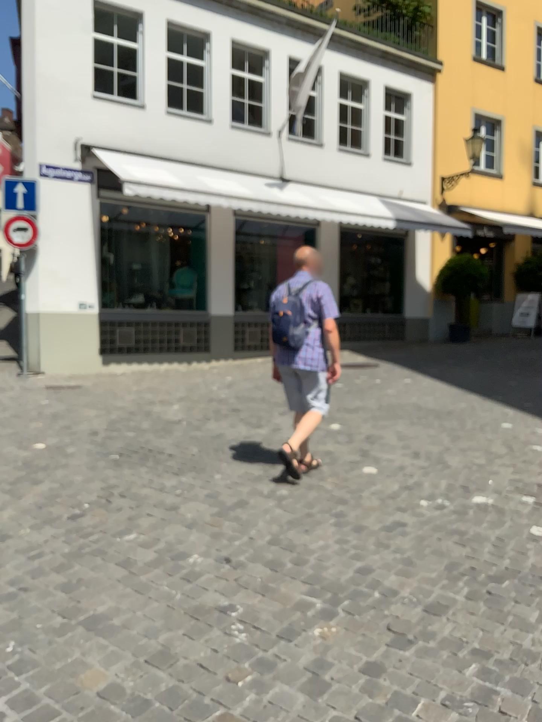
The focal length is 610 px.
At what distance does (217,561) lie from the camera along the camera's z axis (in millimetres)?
3027

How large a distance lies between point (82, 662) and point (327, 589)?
3.54ft

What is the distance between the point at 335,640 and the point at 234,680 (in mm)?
441

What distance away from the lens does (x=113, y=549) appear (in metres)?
3.17

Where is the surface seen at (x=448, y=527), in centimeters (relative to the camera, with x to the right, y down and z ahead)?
(101, 97, 351)

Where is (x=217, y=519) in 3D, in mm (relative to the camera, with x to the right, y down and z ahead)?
(-320, 936, 3570)

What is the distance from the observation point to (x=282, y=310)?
4207mm

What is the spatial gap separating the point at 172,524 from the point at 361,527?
3.54 feet

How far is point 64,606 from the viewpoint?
8.59 ft

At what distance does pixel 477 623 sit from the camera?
251cm

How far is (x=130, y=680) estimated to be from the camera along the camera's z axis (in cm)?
214

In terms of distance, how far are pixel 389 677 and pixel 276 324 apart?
2.54m

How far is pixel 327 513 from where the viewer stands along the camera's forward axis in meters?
3.67

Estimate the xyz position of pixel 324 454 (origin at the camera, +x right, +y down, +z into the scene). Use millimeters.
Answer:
(422, 767, 4914)

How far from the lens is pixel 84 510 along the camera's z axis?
12.1 ft

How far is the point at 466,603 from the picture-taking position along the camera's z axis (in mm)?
2664
